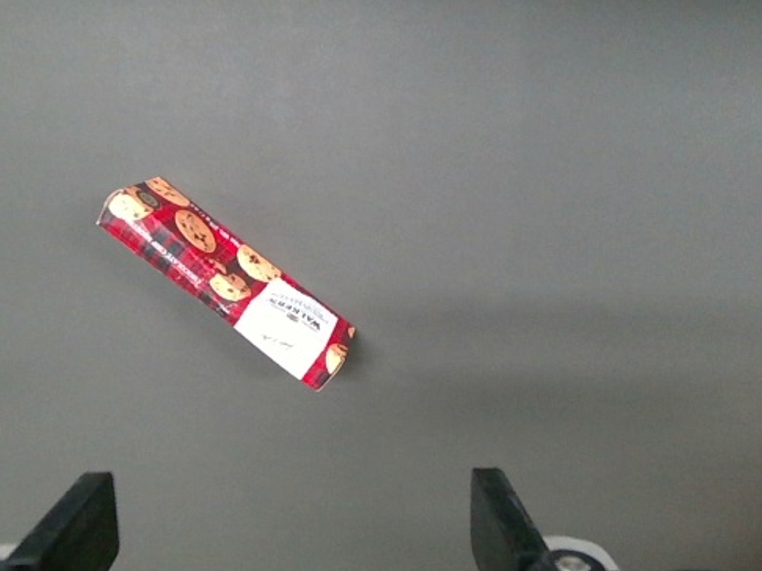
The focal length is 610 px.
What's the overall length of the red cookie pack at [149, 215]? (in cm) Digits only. 24.4
